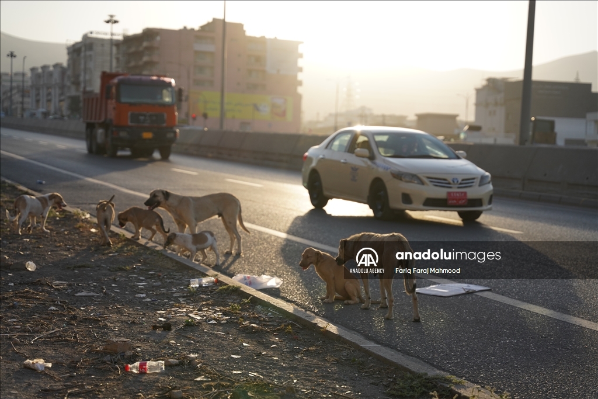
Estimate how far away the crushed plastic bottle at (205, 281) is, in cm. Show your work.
Opposite edges: (189, 283), (218, 280)
Actual size ≈ 27.7 cm
Apparent size = √((218 − 189)² + (283 − 280)²) = 29 px
Focal length ≈ 730 px
Distance = focal length × actual size / apparent size = 730 × 27.7 / 29 = 697.3 cm
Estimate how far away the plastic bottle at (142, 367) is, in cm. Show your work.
Opposite edges: (124, 368), (164, 366)
Actual size ≈ 25.7 cm
Apparent size = √((164 − 124)² + (368 − 366)²) = 40 px
Distance = focal length × actual size / apparent size = 730 × 25.7 / 40 = 469.0 cm
